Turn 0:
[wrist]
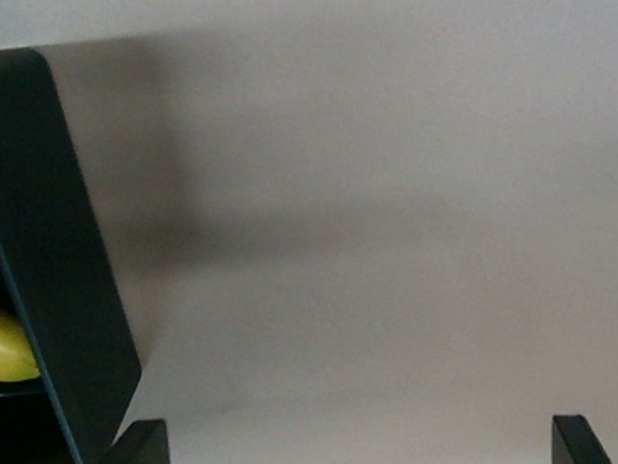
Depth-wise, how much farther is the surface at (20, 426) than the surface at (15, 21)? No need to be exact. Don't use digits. three inches
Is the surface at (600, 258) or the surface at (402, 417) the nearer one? the surface at (600, 258)
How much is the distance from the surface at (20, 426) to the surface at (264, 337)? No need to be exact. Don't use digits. six inches
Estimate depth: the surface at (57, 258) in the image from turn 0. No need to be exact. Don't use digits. fourteen inches
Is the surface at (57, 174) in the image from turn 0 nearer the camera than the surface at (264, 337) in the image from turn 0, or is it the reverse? the surface at (57, 174) in the image from turn 0
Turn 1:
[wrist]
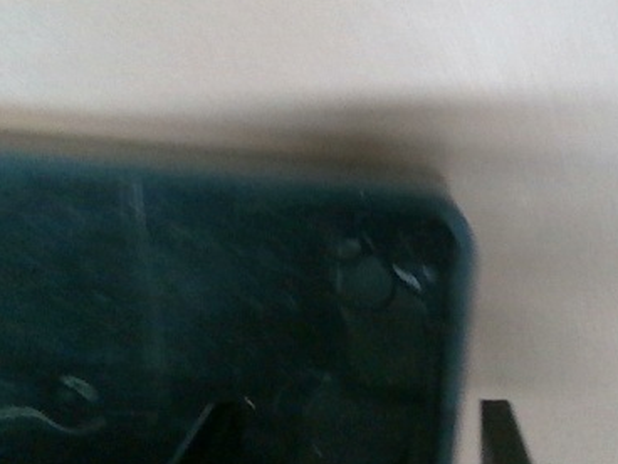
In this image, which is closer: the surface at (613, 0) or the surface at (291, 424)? the surface at (613, 0)
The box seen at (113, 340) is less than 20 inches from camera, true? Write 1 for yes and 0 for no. 1
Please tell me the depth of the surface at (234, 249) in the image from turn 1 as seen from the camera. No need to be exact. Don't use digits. ten inches
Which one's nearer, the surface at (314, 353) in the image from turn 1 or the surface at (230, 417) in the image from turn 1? the surface at (230, 417) in the image from turn 1
